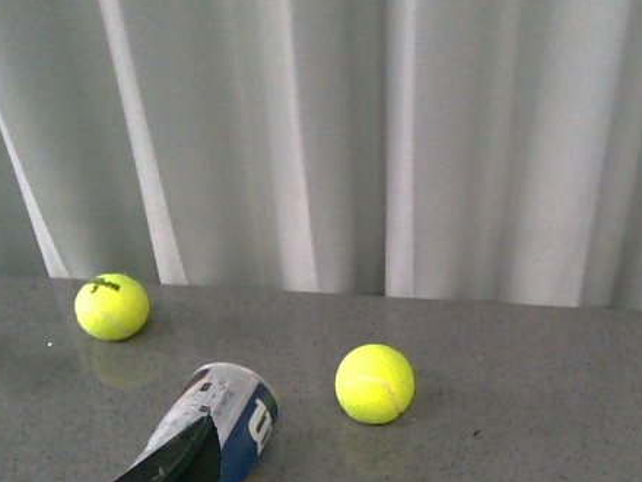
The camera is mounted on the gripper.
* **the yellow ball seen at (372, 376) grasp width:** 2.6 in
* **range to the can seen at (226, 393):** 16.8 in
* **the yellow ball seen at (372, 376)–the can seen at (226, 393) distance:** 4.6 in
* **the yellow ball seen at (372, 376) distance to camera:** 18.8 in
